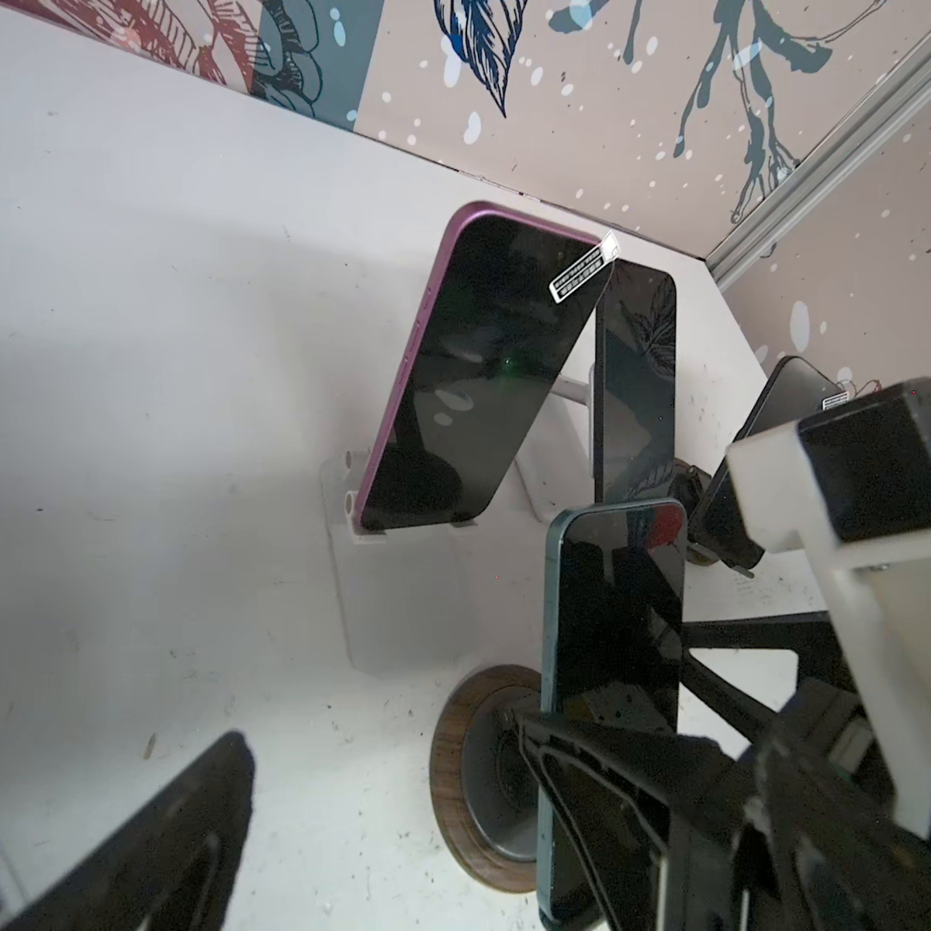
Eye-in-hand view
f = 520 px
(1) In this frame, does nudging the white stand seen at (399,579) right put more distance between it and the gripper?
Solution: nope
(2) To bring the white stand seen at (399,579) to the black phone seen at (797,392), is the motion to the right or to the left in the image?
Solution: right
(3) Going by the photo, to move the purple phone seen at (493,340) to where the black phone seen at (797,392) is, would you go right or left?
Solution: right
(4) depth relative to the camera, the purple phone seen at (493,340) vs the black phone seen at (797,392): farther or closer?
Solution: closer
(5) Considering only vertical motion in the image, which direction moves the gripper toward the purple phone seen at (493,340)?
Solution: up
(6) Down or up in the picture: which way must the black phone seen at (797,392) go to end up at the white stand seen at (399,579)?
Solution: down
